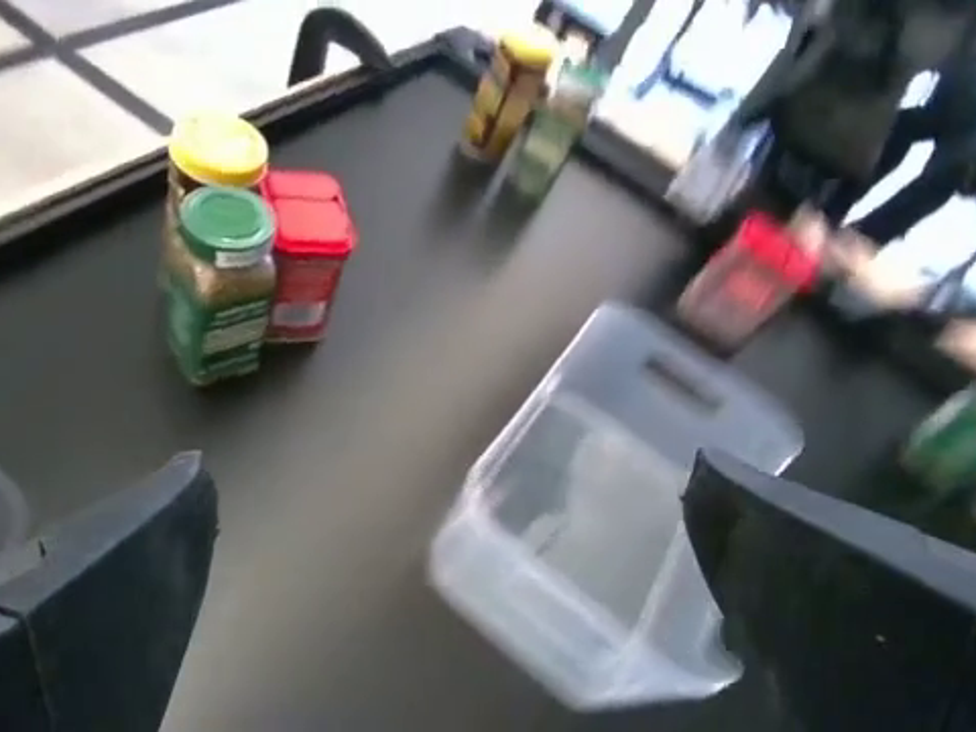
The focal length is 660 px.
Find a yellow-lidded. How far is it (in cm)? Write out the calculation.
Position in the image: (218, 151)
Edge pixels: (169, 142), (266, 153)
Span in pixels = √((266 - 169)² + (153 - 142)²) = 98 px
Actual span ≈ 4.9 cm
Depth = focal length × actual span / span in pixels = 660 × 4.9 / 98 = 33.0 cm
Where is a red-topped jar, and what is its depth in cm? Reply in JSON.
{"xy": [308, 242], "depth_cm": 35.8}
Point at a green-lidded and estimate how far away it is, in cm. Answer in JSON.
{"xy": [222, 275], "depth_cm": 31.6}
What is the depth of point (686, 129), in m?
0.769
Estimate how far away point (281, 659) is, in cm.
30.3
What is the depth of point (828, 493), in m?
0.481
